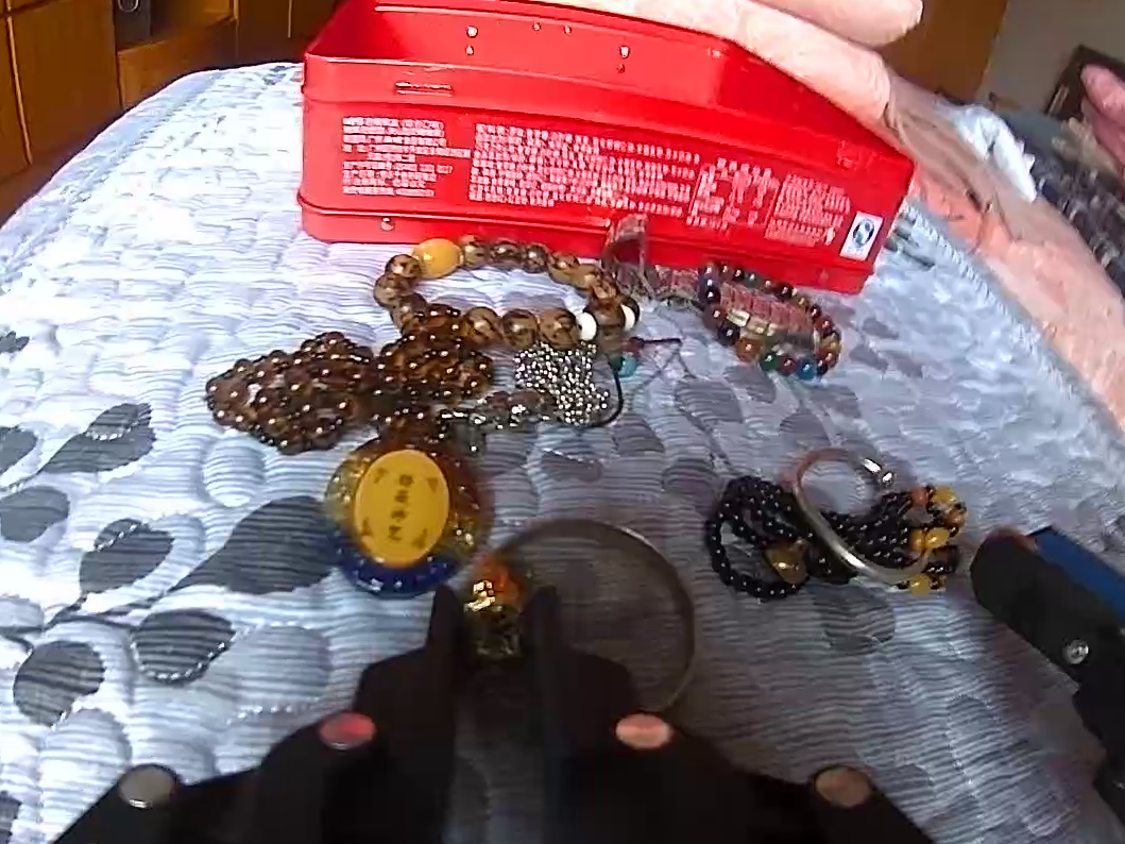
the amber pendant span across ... 3.3 cm.
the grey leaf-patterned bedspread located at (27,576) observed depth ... 11.4 cm.
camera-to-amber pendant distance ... 13.5 cm.
